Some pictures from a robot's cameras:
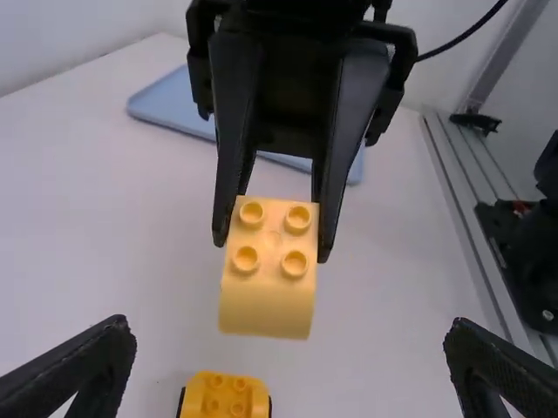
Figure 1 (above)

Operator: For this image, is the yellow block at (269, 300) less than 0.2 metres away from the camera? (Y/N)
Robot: Y
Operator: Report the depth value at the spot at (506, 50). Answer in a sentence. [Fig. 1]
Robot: The estimated depth of the spot at (506, 50) from the camera is 0.687 metres.
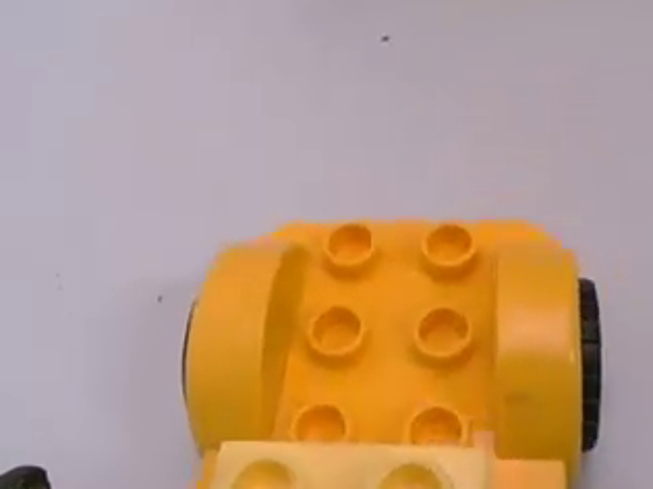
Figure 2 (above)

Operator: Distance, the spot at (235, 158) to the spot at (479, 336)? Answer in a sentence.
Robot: Measured in 3D, the distance from the spot at (235, 158) to the spot at (479, 336) is 0.083 metres.
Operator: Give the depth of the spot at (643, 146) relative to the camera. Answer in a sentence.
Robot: Looking through the camera, the spot at (643, 146) is about 0.163 metres away.
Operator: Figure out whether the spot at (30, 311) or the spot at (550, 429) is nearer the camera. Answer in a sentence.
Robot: In the depth comparison of the spot at (550, 429) and the spot at (30, 311), the closer one is the spot at (550, 429).
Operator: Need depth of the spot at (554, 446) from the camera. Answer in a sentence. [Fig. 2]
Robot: The spot at (554, 446) appears at a camera distance of 0.107 metres.
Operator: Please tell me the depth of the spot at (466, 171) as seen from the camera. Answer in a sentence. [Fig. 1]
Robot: The range from the camera to the spot at (466, 171) is 0.582 metres.
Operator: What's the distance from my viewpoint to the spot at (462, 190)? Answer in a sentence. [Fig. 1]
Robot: From the look of it, the spot at (462, 190) is 0.534 metres from the camera.
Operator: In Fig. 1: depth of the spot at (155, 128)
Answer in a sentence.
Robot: The spot at (155, 128) has a depth from the camera of 0.491 metres.
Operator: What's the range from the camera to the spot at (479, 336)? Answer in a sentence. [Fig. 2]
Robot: The z-distance from the camera to the spot at (479, 336) is 0.118 metres.
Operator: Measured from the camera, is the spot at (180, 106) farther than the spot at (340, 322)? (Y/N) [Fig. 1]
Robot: Y
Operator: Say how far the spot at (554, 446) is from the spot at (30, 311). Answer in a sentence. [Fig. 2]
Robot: In the real scene, the spot at (554, 446) and the spot at (30, 311) are separated by 0.107 metres, point to point.
